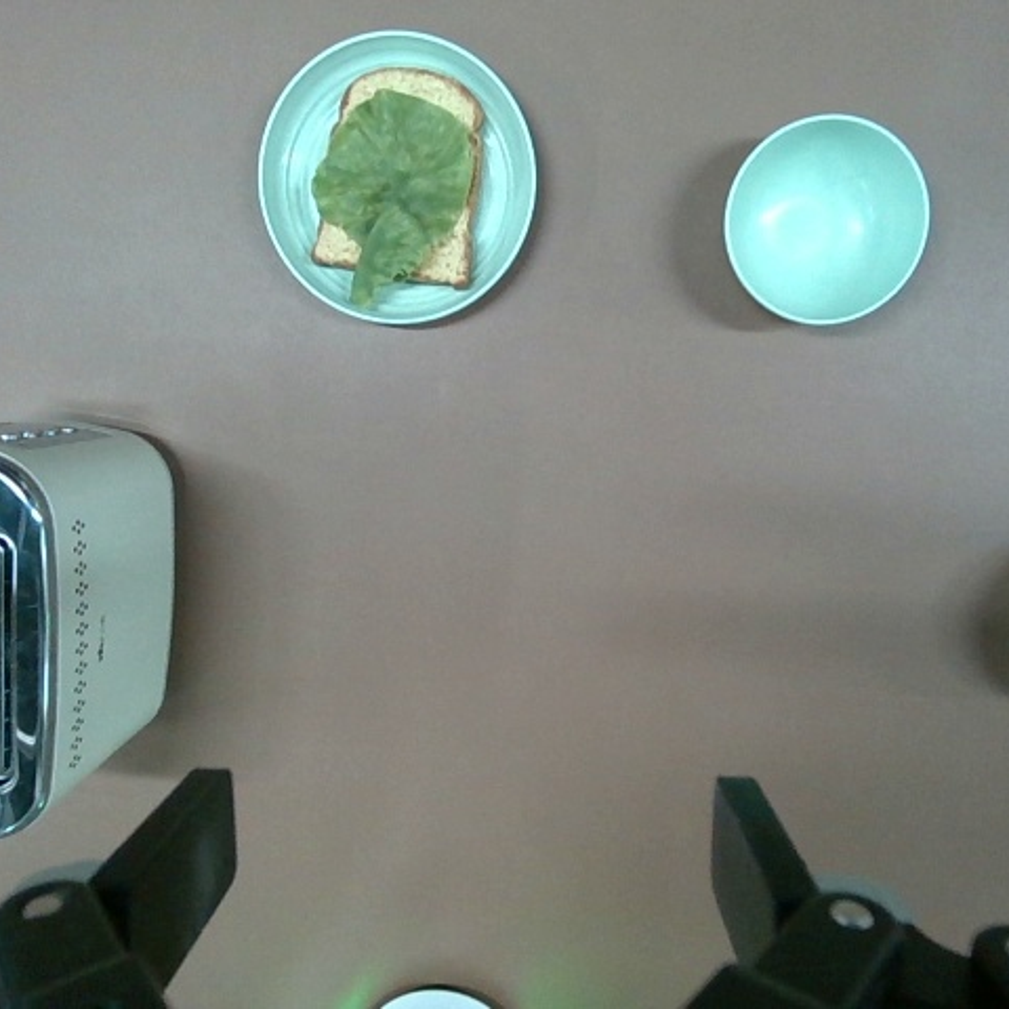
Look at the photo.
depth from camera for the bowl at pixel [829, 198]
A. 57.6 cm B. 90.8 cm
A
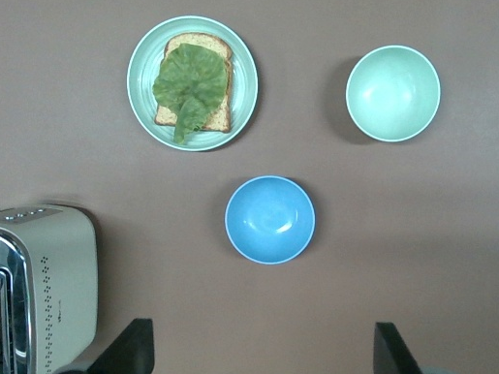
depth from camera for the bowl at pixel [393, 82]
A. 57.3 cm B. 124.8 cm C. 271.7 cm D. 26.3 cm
A
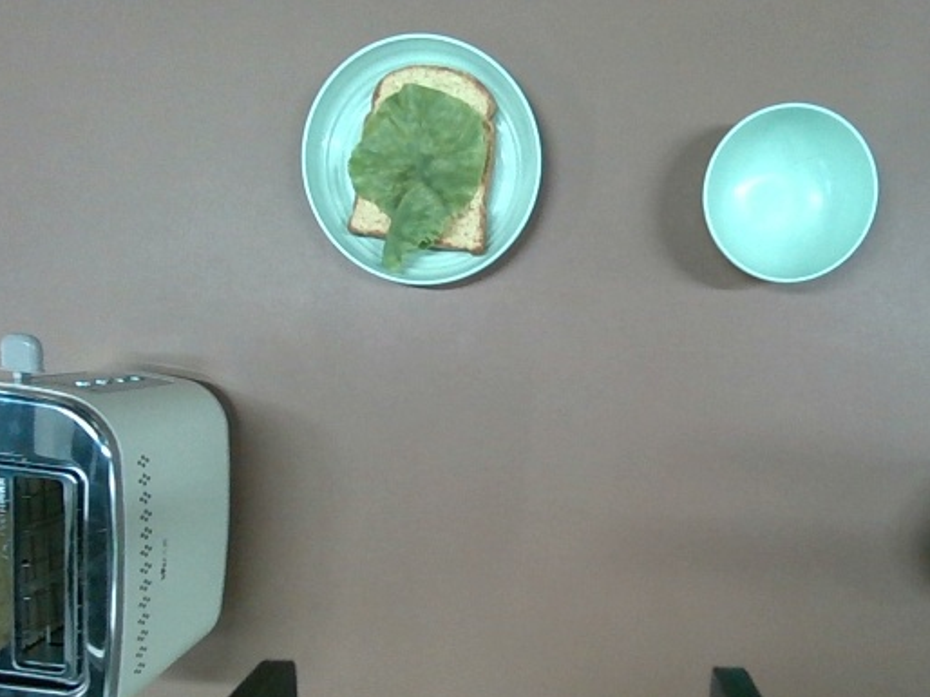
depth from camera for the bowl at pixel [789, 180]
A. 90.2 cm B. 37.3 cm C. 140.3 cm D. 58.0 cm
D
